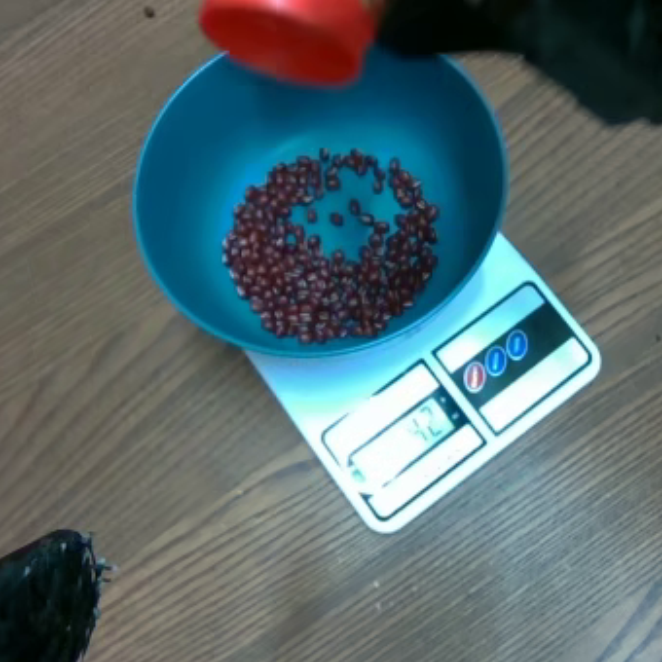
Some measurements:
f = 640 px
> the white scale located at (407, 409) less than 40 centimetres from the end effector fingertips
(A) No (B) Yes
(B)
> the blue bowl located at (238, 121) less than 40 centimetres from the end effector fingertips
(A) No (B) Yes
(B)
